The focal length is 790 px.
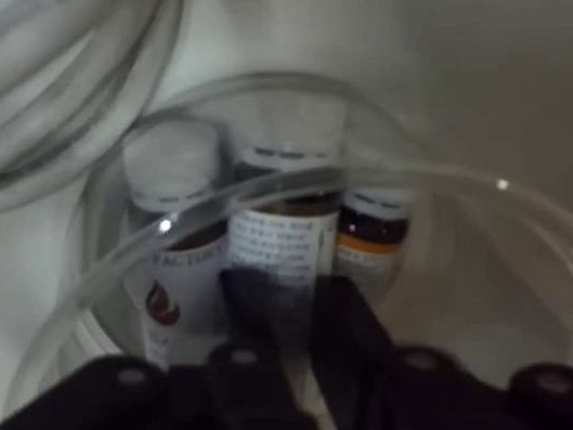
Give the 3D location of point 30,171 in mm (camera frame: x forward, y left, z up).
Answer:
(171, 57, 10)

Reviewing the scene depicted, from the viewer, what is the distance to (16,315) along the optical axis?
0.205 m

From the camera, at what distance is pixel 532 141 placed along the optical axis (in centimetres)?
21.3

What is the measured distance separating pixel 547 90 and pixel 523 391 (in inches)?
3.98

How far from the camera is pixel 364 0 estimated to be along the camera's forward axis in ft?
0.603

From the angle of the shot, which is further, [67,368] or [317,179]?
[67,368]

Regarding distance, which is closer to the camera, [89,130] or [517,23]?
[89,130]

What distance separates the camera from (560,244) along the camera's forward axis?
0.228m

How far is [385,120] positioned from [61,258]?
8.8 centimetres

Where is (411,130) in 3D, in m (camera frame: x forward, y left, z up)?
(0.203, -0.029, 0.021)

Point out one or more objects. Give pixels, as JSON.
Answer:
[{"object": "orange band", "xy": [370, 247]}]

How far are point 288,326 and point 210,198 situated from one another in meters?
0.031

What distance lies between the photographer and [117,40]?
15.7cm

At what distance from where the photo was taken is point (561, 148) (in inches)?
8.49

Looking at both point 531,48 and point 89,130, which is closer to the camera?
point 89,130

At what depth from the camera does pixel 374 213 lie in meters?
0.171

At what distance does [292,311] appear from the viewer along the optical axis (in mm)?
167

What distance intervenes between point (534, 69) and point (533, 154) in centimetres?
2.3
